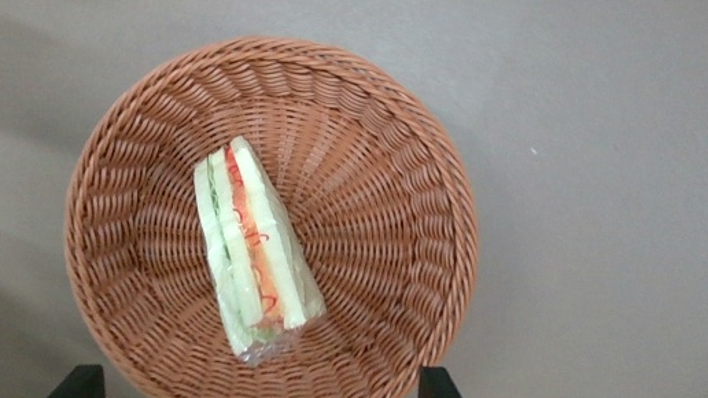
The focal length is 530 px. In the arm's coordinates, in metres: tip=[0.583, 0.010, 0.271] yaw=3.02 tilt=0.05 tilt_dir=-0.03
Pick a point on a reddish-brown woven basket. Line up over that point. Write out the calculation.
Reddish-brown woven basket: at (364, 168)
Going straight down, the gripper lands at: (304, 217)
Offset right in the picture ≈ 0.045 m
Offset up in the picture ≈ 0.037 m
Picture right, in the arm's axes = (cos(yaw), sin(yaw)) = (cos(3.02), sin(3.02)) = (-0.993, 0.121)
Picture up, in the arm's axes = (-sin(yaw), cos(yaw)) = (-0.121, -0.993)
Move = offset right × picture right + offset up × picture up = 0.045 × (-0.993, 0.121) + 0.037 × (-0.121, -0.993) = (-0.049, -0.031) m
Target = tip + move = (0.583, 0.010) + (-0.049, -0.031) = (0.534, -0.021) m
Distance to move = √((-0.049)² + (-0.031)²) = 0.058 m
Already lined up (within 0.02 m)? 0.058 ≥ 0.02, so no
